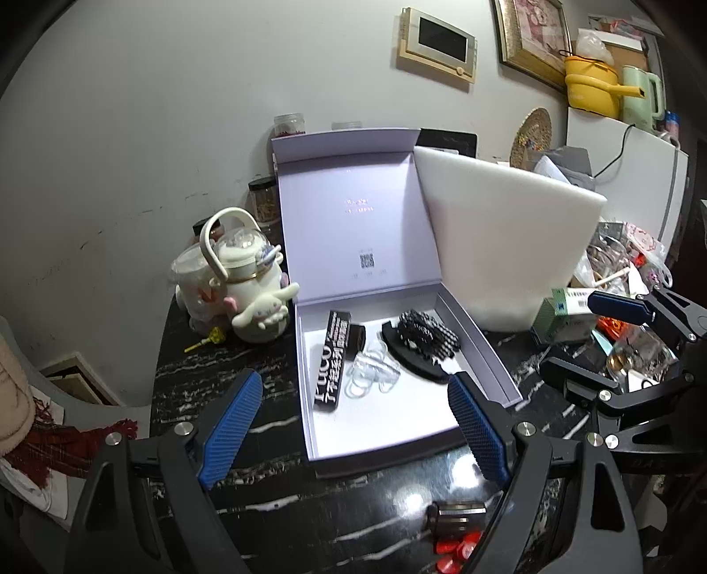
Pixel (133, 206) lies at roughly 40.7 cm from the camera.
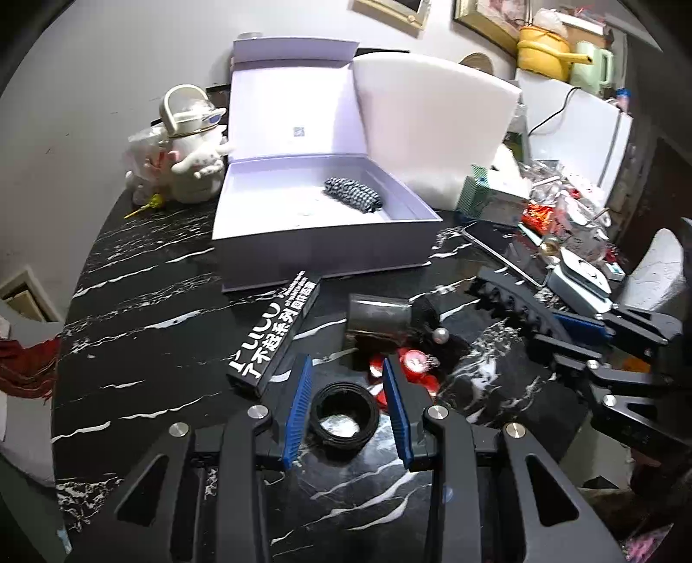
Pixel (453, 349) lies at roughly 18.4 cm from the camera.
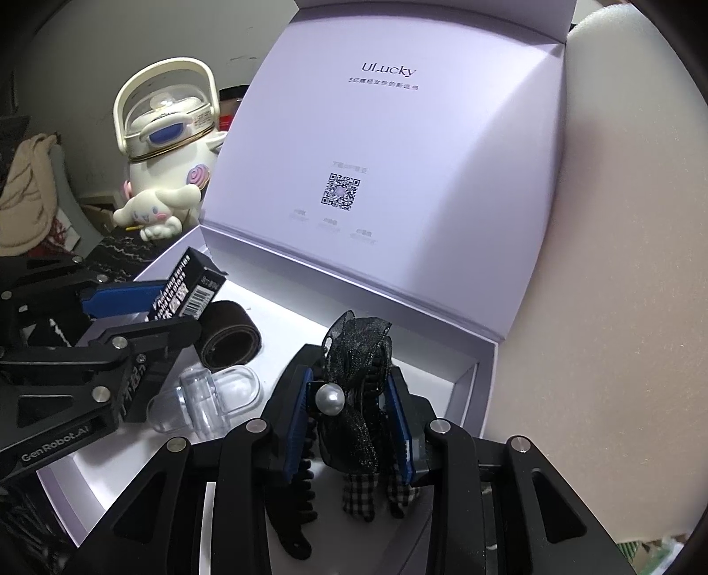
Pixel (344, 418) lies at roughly 8.7 cm from the camera.
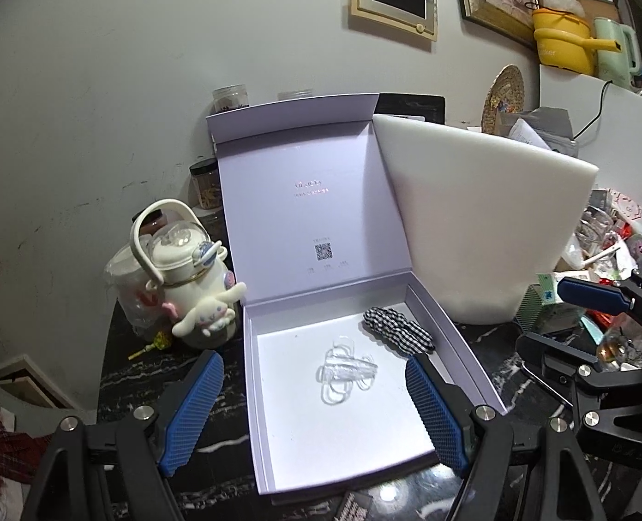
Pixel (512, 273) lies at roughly 29.6 cm from the camera.
